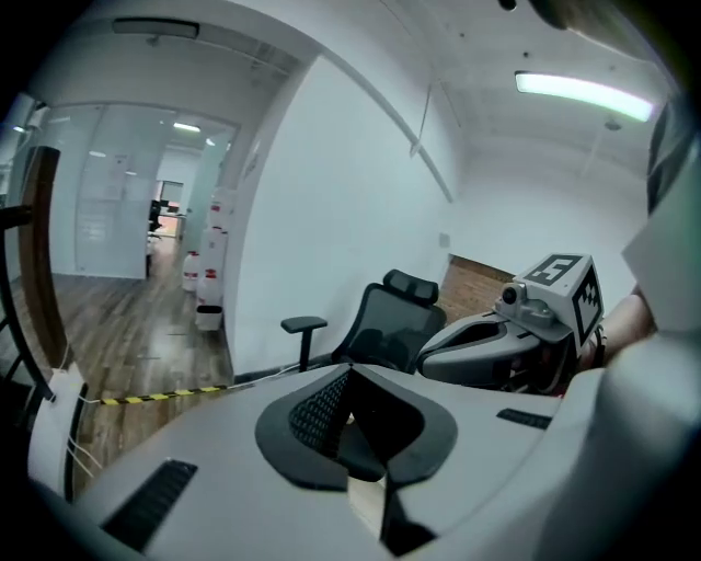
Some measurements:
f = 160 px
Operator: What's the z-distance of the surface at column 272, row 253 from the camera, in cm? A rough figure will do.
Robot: The range from the camera to the surface at column 272, row 253 is 85 cm.
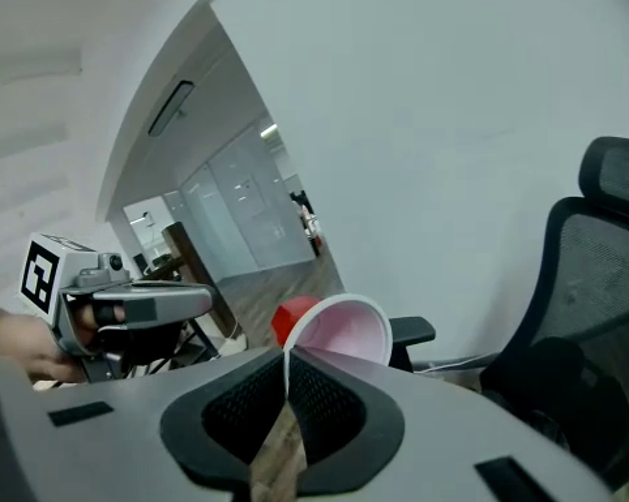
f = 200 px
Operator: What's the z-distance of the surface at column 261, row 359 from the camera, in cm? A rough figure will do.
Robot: The range from the camera to the surface at column 261, row 359 is 9 cm.
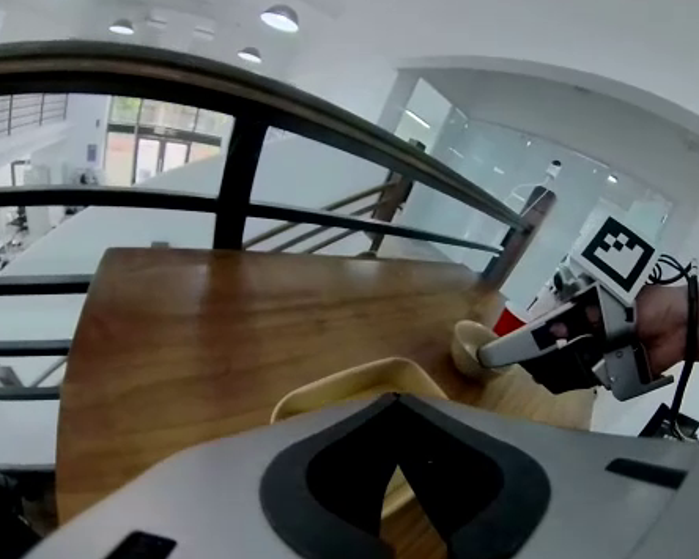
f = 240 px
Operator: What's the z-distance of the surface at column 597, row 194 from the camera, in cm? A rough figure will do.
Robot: The range from the camera to the surface at column 597, row 194 is 193 cm.
